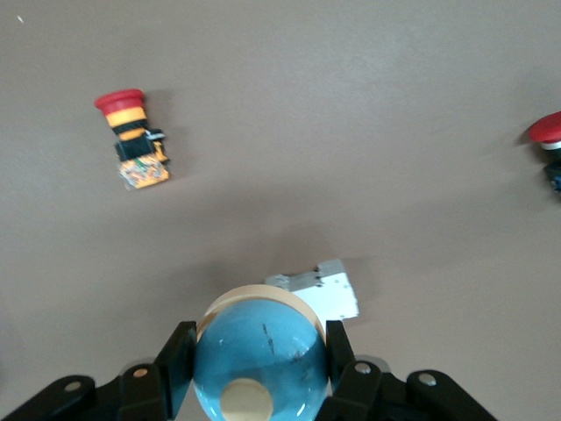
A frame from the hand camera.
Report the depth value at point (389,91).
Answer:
288mm
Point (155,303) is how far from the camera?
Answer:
334mm
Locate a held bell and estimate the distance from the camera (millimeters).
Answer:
(260,359), 126mm
